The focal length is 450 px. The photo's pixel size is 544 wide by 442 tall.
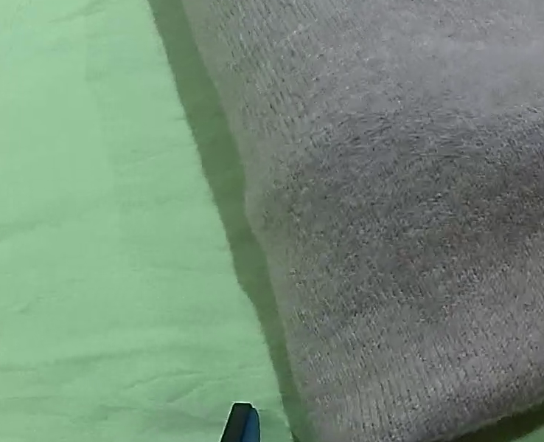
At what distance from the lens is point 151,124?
0.16 m

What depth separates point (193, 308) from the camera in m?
0.13

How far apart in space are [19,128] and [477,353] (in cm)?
17.9

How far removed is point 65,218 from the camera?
0.475ft

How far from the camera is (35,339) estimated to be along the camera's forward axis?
0.419ft

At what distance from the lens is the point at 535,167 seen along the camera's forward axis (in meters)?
0.10

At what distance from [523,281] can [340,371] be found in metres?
0.05

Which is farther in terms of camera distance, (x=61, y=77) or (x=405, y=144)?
(x=61, y=77)

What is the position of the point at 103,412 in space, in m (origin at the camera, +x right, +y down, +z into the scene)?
(-0.051, 0.054, 0.119)

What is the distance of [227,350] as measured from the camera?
127mm

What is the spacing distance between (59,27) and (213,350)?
6.64 inches

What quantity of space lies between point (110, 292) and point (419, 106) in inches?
4.06

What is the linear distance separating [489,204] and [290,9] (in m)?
0.08

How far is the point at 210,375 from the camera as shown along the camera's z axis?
124 mm

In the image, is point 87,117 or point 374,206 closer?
point 374,206

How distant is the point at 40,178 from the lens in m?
0.15

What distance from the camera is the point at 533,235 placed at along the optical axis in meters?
0.10

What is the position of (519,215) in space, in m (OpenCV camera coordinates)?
(0.060, -0.003, 0.099)

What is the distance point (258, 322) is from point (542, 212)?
85mm

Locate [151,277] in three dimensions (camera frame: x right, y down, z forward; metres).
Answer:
(-0.037, 0.016, 0.136)

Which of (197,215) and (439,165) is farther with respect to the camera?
(197,215)
